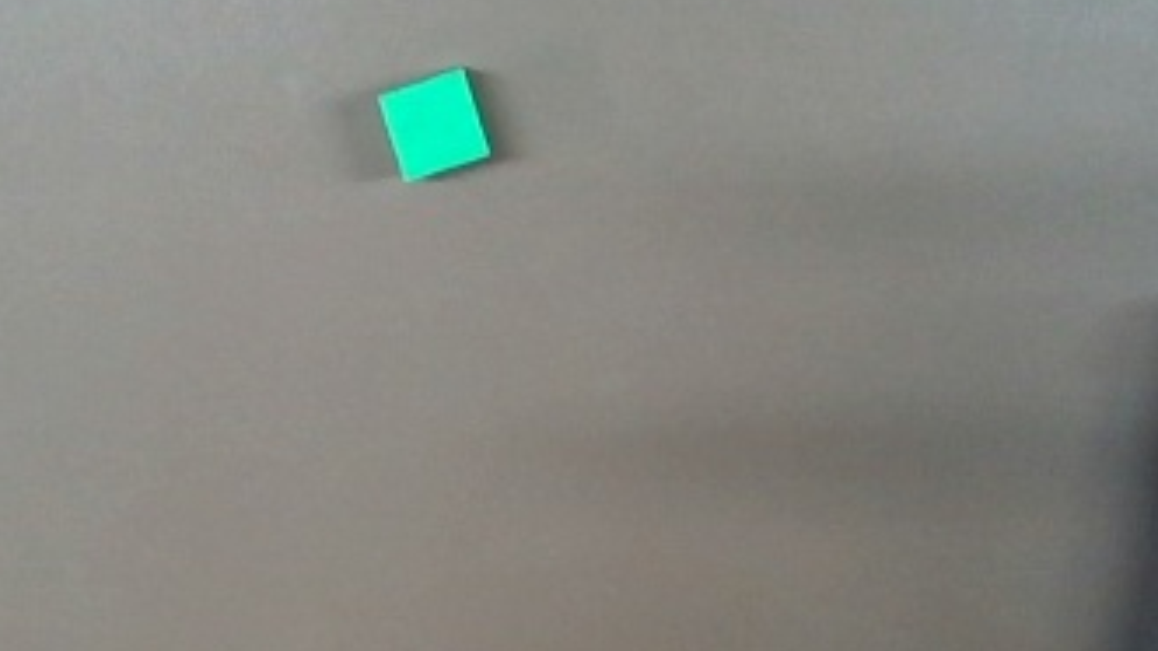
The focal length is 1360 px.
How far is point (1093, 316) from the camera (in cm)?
57.0
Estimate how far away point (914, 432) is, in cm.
58.8
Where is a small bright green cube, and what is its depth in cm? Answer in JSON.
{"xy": [432, 124], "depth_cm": 52.3}
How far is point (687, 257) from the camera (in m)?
0.57
